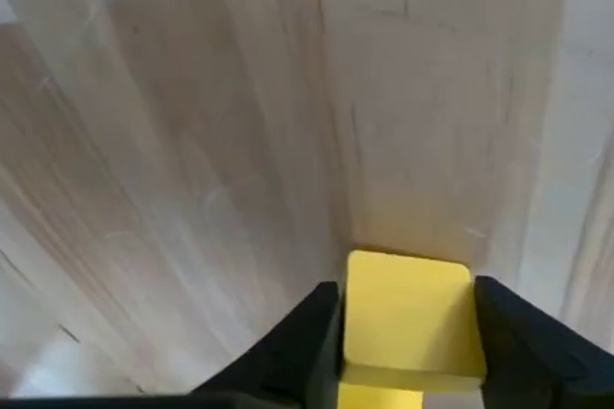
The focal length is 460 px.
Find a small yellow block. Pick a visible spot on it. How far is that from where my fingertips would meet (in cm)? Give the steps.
Where the fingertips would meet: pixel (403, 299), depth ~ 10.9 cm
Small yellow block: pixel (411, 333), depth ~ 9.7 cm
Ahead = object depth - fingertip depth = 9.7 - 10.9 = -1.2 cm
Right of the fingertips ~ 0.1 cm
Down from the fingertips ~ 0.5 cm
Total distance = sqrt(ahead**2 + right**2 + down**2) = sqrt((-1.2)**2 + 0.1**2 + 0.5**2) = 1.3 cm
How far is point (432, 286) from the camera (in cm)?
10.6
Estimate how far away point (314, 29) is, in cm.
7.6
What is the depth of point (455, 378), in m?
0.093
